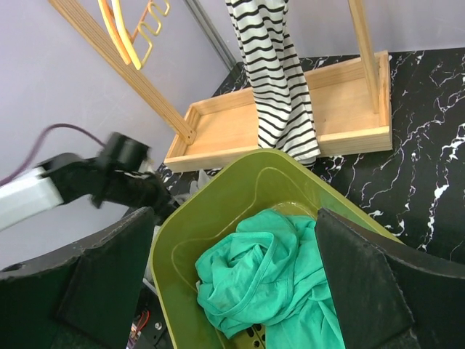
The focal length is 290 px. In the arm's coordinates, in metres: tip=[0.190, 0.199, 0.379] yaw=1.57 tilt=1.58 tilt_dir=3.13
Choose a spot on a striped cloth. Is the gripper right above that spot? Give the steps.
Striped cloth: pixel (273, 69)
Where the gripper would land: (367, 340)
Error right in the image ≈ 0.003 m
Error up in the image ≈ 0.355 m
Image right, in the arm's axes = (cos(yaw), sin(yaw)) = (cos(1.57), sin(1.57)) = (0.001, 1.000)
Image up, in the arm's axes = (-sin(yaw), cos(yaw)) = (-1.000, 0.001)
Move = error right × image right + error up × image up = 0.003 × (0.001, 1.000) + 0.355 × (-1.000, 0.001) = (-0.355, 0.003) m
Goal = tip + move = (0.190, 0.199) + (-0.355, 0.003) = (-0.165, 0.202) m
Distance to move = √((-0.355)² + 0.003²) = 0.355 m
Lined up (within 0.02 m)? 0.355 ≥ 0.02, so no
